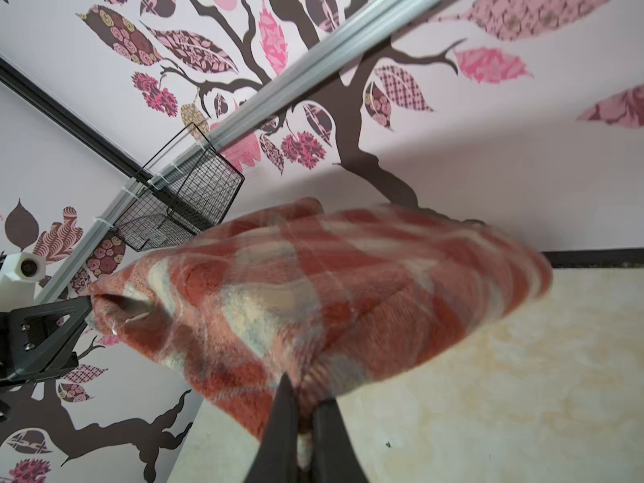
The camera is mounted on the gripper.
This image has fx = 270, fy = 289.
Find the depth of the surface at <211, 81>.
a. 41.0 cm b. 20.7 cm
a
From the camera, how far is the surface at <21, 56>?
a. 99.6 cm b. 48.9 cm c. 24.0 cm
b
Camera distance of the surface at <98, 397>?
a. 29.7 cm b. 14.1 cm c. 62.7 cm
c
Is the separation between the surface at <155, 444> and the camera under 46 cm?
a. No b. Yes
a
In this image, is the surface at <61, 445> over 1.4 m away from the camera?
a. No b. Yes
a
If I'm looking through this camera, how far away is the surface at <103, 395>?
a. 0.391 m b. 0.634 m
b
